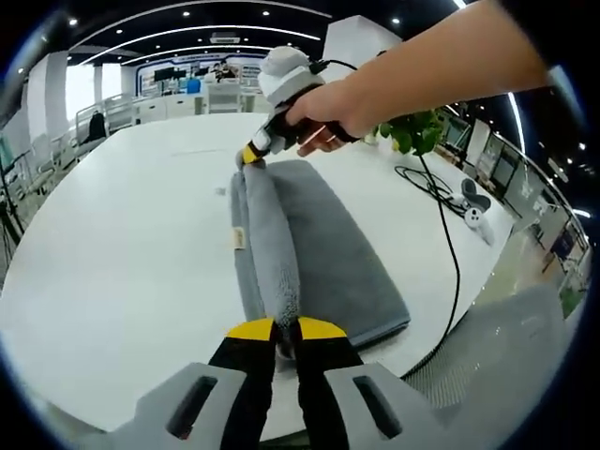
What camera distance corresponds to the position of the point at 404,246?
29.8 cm

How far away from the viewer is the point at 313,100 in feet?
0.590

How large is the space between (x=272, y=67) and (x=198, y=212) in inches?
9.04

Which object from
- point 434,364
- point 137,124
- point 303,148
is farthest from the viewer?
point 137,124

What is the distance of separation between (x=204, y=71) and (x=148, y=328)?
6.251 m

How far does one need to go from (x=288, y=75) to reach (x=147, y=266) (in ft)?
0.936

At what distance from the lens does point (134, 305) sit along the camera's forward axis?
0.151m

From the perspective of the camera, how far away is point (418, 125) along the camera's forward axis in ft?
1.678

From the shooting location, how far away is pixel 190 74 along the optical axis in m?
3.762

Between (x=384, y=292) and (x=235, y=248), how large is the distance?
18.0cm

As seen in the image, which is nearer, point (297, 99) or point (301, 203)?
point (297, 99)

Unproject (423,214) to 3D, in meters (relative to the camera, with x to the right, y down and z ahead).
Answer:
(0.310, -0.035, 0.400)

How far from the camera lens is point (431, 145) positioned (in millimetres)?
523

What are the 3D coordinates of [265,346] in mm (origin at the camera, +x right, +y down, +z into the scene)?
(-12, 53, 77)

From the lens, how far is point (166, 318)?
0.154 metres

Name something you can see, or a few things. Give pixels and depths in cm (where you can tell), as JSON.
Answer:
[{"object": "white handheld controller", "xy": [476, 217]}, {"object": "thin black cable", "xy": [448, 234]}, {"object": "green leafy plant", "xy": [419, 131], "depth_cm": 52.1}]

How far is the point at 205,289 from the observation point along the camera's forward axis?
0.190m
